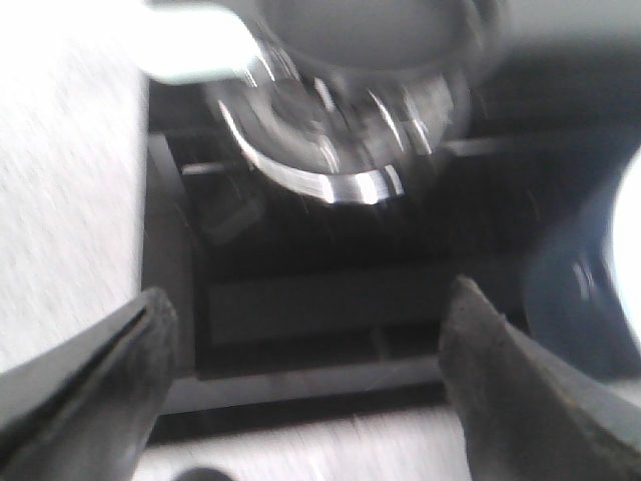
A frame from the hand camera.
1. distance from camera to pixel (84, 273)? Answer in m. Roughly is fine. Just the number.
0.31
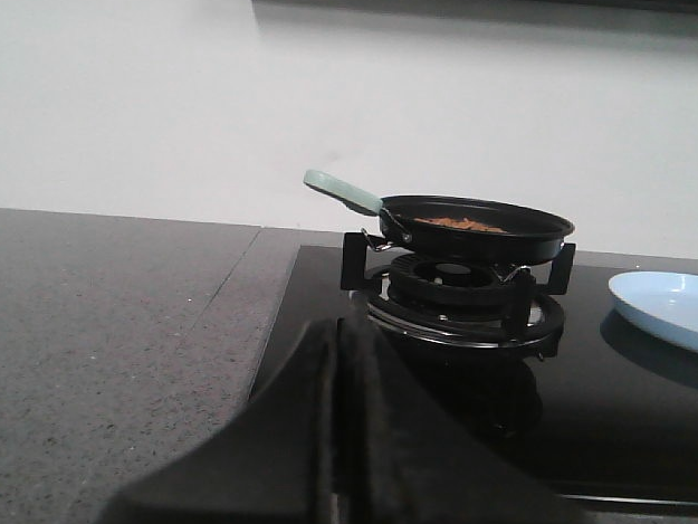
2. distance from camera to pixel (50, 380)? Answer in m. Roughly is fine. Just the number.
0.34
